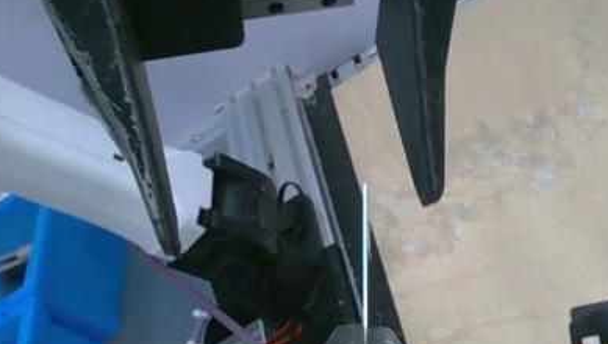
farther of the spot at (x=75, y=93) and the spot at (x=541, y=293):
The spot at (x=75, y=93)
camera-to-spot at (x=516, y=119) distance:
556 millimeters
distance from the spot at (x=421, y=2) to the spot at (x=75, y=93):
612 millimeters
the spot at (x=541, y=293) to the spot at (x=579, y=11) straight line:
265 millimeters
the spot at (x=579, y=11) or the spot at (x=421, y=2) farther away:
The spot at (x=579, y=11)
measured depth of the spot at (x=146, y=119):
202 millimeters
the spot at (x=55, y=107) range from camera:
429 millimeters
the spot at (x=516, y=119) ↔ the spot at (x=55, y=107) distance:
350 millimeters
